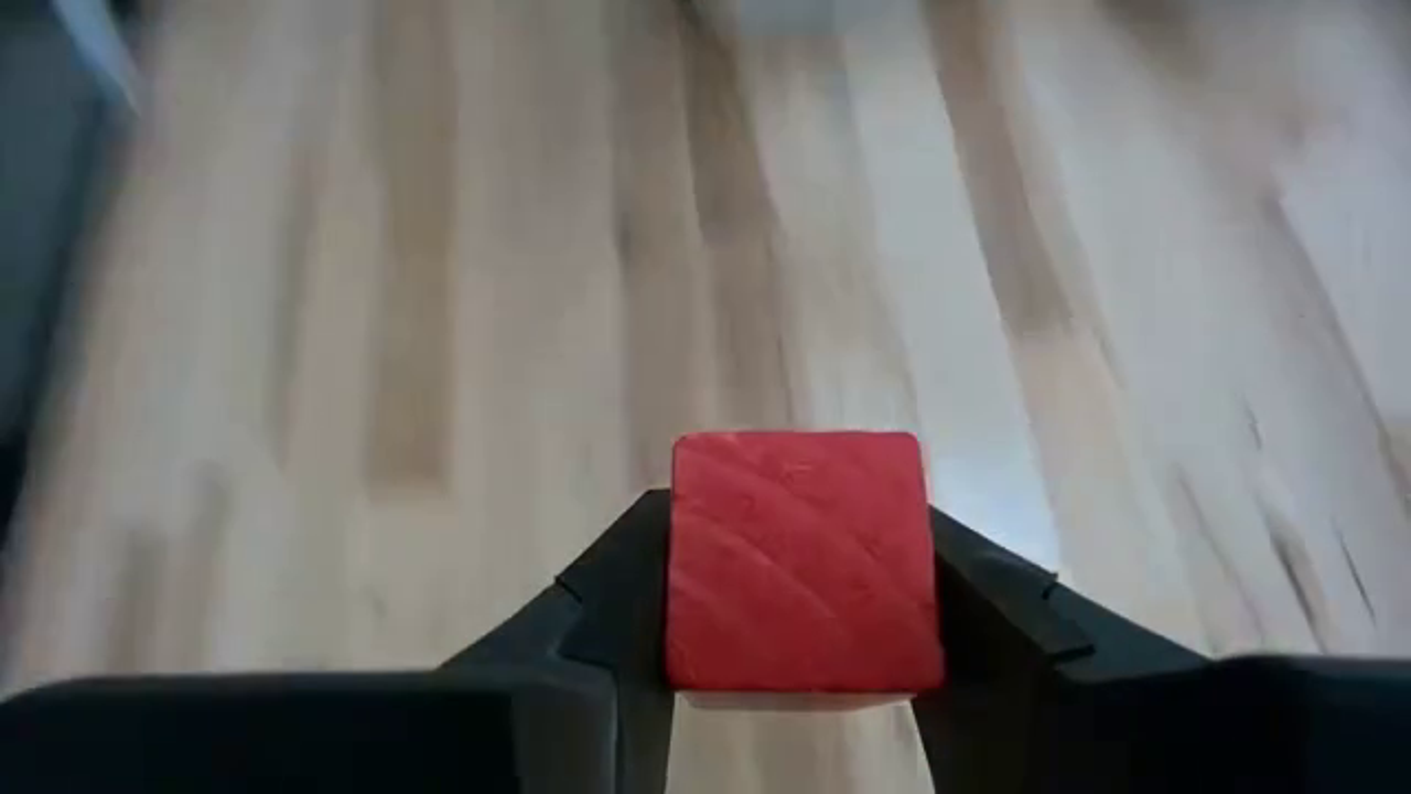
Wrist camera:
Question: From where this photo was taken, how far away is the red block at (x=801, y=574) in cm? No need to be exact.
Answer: 8cm

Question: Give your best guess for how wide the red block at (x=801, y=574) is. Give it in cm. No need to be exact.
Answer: 3cm

